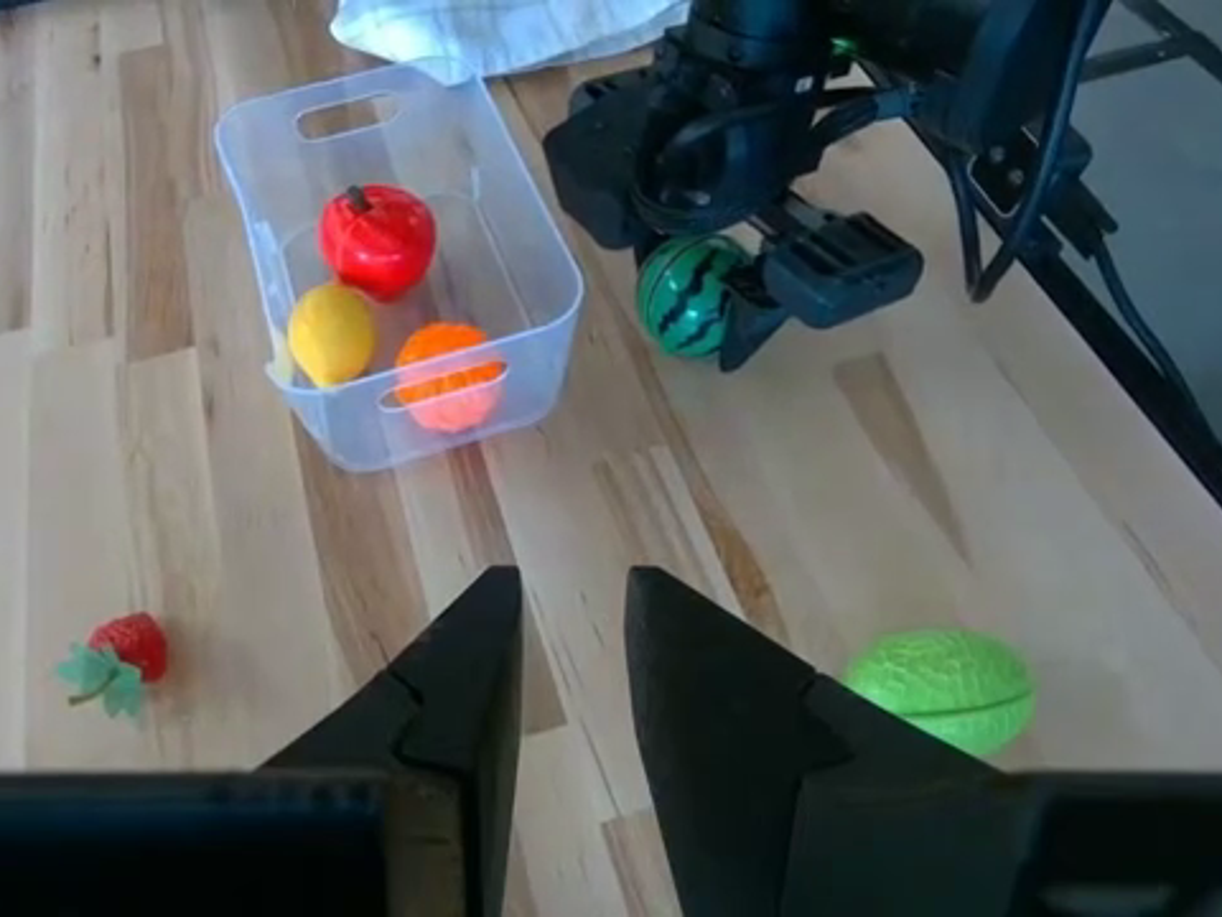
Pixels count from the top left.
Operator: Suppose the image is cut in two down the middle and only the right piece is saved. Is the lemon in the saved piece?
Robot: No
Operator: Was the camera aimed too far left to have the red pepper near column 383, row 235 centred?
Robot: No
